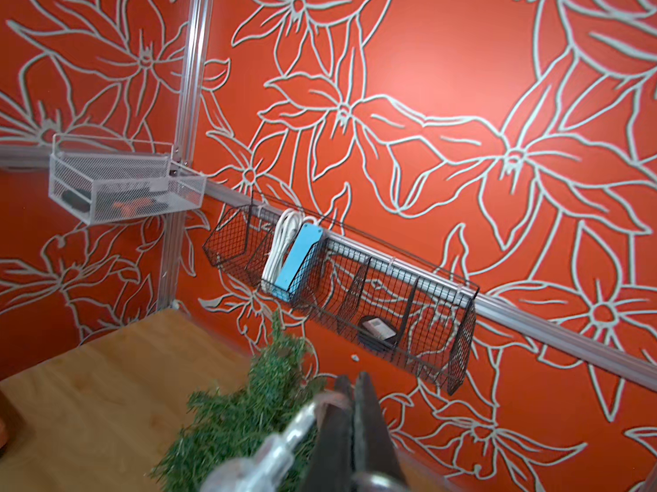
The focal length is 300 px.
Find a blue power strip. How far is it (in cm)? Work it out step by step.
Pixel: (311, 233)
Edges: (282, 299), (315, 225)
Span in the image = √((315 − 282)² + (299 − 225)²) = 81 px
Real span ≈ 16.1 cm
Depth = focal length × real span ÷ span in the image = 300 × 16.1 ÷ 81 = 59.6 cm
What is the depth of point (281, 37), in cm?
69.5
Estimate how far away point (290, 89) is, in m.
0.704
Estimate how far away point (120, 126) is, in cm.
69.2
